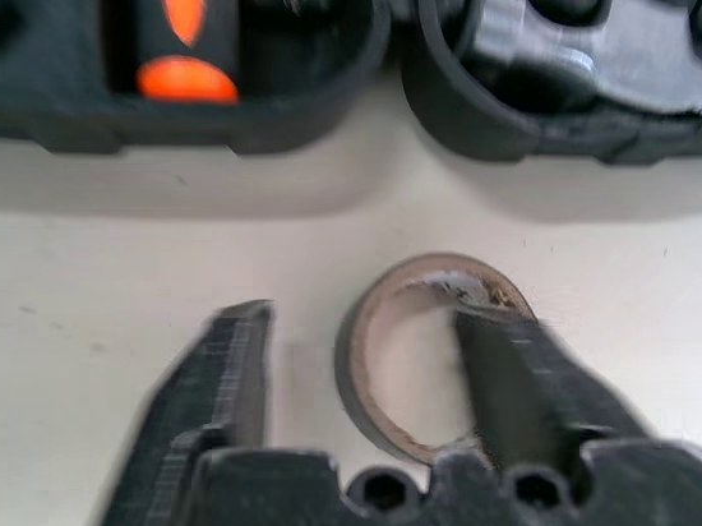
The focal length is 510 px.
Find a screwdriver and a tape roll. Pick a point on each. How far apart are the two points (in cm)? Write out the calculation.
Screwdriver: pixel (188, 37), depth ≈ 10.6 cm
Tape roll: pixel (452, 280), depth ≈ 12.1 cm
Offset in the image plane ≈ 7.8 cm
Depth offset = 12.1 − 10.6 = 1.5 cm
Total distance = √(offset in the image plane² + depth offset²) = √(7.8² + 1.5²) = 7.9 cm
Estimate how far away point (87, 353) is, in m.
0.109
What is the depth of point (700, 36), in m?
0.138
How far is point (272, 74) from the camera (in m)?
0.123
